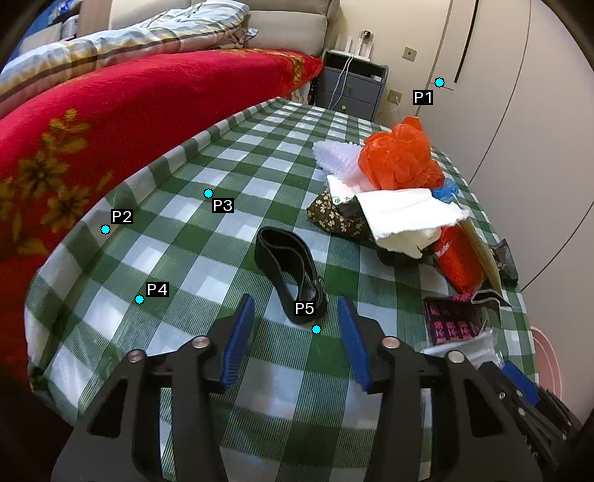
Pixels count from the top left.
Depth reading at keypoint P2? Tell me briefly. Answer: It's roughly 140 mm from the lens.
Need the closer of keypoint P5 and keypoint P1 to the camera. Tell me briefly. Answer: The nearer one is keypoint P5.
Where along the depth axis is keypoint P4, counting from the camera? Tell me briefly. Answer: Roughly 123 mm from the viewpoint.
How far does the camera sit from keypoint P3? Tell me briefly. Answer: Estimated at 208 mm.
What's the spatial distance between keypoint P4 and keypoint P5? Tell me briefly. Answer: Approximately 120 mm.
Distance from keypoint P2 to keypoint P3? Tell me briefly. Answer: Somewhere around 107 mm.
